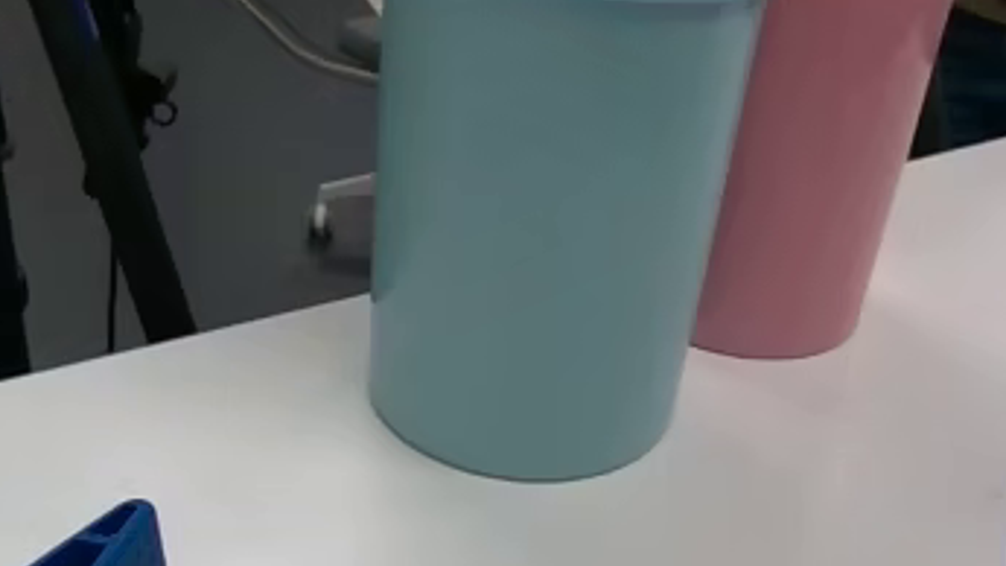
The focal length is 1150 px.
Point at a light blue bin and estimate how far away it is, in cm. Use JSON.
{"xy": [558, 185], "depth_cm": 40.1}
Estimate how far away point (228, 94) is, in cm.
285.9
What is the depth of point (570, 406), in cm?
45.0
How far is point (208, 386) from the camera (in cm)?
49.1
